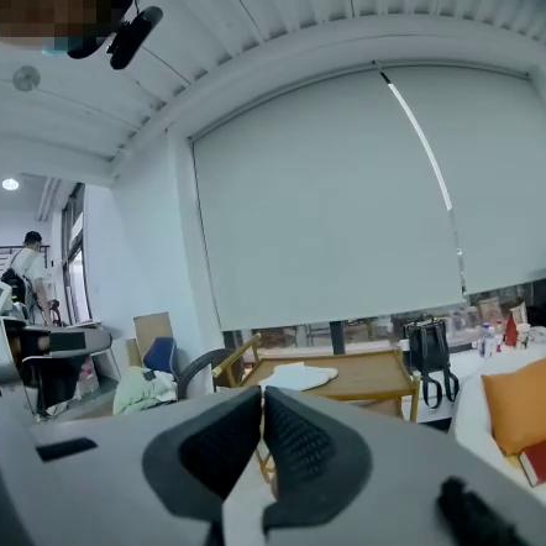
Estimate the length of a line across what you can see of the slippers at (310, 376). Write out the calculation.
Actual span ≈ 26.8 cm
Endpoints: (269, 376), (336, 376)
Span in the image = 336 - 269 = 67 px
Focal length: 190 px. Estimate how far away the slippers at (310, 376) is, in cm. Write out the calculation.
Depth = focal length × actual span / span in the image = 190 × 26.8 / 67 = 76.0 cm
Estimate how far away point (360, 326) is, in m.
1.38
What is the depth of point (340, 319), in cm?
114.3
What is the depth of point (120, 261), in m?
1.81
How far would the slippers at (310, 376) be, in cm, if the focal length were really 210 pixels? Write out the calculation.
Depth = focal length × actual span / span in the image = 210 × 26.8 / 67 = 84.0 cm
